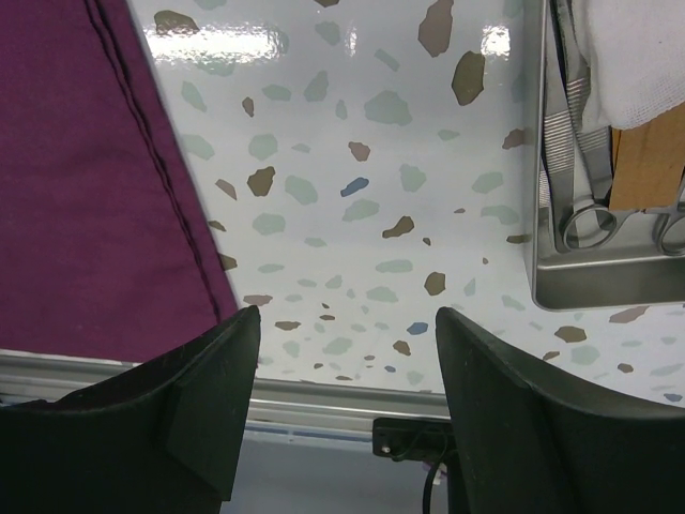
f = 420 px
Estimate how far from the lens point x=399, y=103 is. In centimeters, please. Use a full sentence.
The distance from the camera to point x=399, y=103 is 17.3 cm.
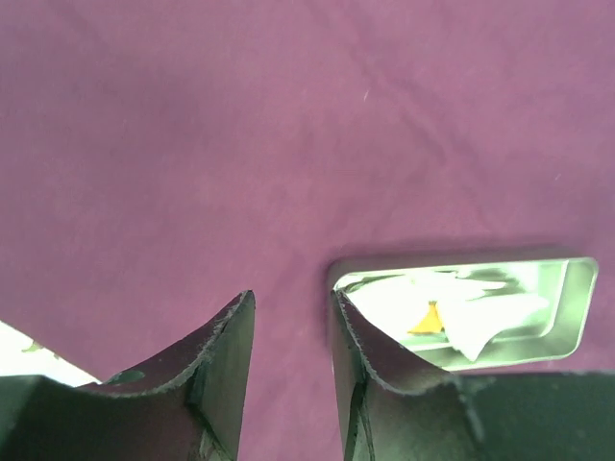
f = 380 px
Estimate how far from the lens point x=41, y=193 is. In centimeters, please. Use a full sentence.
The distance from the camera to point x=41, y=193 is 23.8 cm.
